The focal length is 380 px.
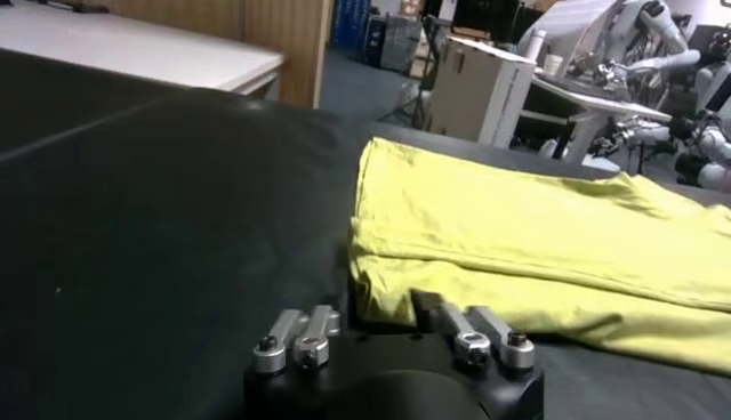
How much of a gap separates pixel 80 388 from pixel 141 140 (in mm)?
298

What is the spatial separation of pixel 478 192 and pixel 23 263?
39.5cm

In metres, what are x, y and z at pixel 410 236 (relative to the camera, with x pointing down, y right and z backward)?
(0.022, 0.038, -0.317)

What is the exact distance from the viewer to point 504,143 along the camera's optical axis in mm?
1245

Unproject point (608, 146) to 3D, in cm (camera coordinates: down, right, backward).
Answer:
(-35.7, 134.2, -205.8)

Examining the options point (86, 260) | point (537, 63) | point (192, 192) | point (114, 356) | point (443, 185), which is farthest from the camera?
point (537, 63)

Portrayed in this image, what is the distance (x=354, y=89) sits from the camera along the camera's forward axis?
456.0cm

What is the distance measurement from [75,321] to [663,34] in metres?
3.15

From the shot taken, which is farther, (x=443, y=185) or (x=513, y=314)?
(x=443, y=185)

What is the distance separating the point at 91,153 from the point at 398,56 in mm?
6289

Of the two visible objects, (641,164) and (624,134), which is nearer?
(624,134)

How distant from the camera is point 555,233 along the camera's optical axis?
379mm

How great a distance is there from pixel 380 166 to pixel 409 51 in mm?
6107

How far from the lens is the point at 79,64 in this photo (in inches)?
23.42

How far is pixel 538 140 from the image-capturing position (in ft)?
12.95

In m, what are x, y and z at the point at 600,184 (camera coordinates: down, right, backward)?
(-0.035, 0.308, -0.489)

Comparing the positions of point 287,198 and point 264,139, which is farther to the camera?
point 264,139

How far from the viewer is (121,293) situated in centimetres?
21.5

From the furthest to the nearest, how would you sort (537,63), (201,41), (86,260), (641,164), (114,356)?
(641,164) > (537,63) > (201,41) > (86,260) > (114,356)

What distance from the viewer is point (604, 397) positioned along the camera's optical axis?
0.713 ft

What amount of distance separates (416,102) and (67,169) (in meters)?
3.60

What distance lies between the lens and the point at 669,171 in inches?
148.28

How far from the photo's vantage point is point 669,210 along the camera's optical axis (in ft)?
1.58
